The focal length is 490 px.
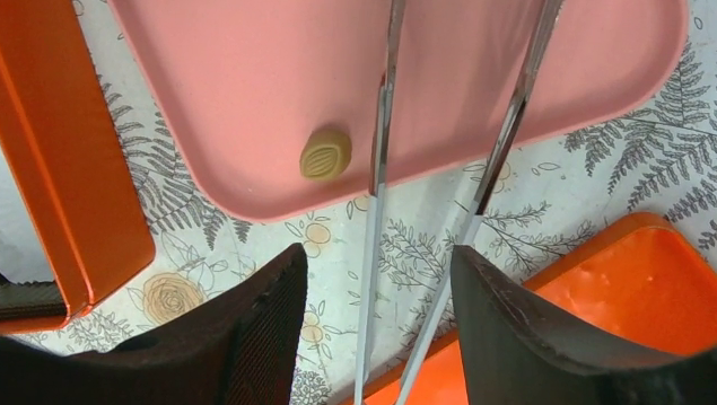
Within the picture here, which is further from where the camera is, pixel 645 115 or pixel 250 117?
pixel 250 117

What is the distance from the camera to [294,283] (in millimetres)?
126

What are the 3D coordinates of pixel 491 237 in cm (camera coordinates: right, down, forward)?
(6.5, 1.7, 23.4)

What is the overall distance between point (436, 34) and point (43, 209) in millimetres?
179

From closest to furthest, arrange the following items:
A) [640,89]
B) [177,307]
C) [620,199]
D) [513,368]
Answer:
[513,368] → [640,89] → [620,199] → [177,307]

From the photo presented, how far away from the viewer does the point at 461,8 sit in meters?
0.200

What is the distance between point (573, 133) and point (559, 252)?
5.8 cm

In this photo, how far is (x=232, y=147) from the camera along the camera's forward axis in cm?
24.0

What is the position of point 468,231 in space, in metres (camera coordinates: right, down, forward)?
(0.053, 0.014, 0.233)

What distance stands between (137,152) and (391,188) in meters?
0.131

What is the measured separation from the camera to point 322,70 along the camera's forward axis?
0.219 meters

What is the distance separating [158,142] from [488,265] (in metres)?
0.190

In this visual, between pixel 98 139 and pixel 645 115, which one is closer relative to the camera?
pixel 645 115

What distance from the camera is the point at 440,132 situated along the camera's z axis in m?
0.219

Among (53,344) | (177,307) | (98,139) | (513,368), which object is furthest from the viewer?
(53,344)

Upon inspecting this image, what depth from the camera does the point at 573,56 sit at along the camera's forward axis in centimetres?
19.8

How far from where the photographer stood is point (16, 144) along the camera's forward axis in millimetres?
198

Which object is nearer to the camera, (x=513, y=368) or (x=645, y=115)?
(x=513, y=368)

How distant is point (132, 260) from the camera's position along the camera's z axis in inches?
9.95

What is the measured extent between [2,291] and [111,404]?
0.865 feet

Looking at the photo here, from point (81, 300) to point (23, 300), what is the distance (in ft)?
0.157

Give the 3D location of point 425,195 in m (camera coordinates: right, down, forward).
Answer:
(0.032, -0.003, 0.233)

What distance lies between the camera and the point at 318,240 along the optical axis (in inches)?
9.91
